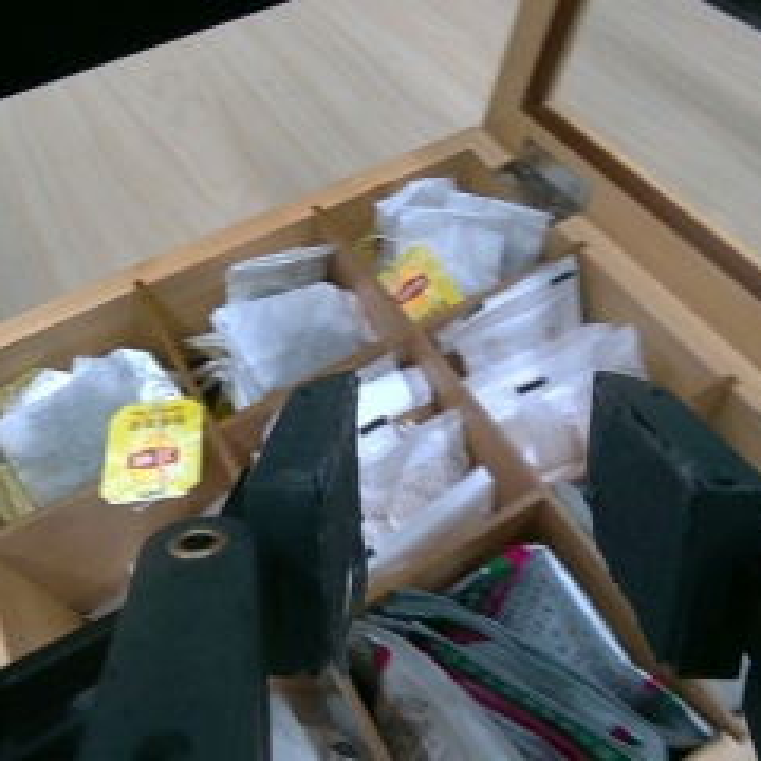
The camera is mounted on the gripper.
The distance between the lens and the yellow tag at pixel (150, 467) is 19.5 centimetres.
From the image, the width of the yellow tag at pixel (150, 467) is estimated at 2.7 centimetres.
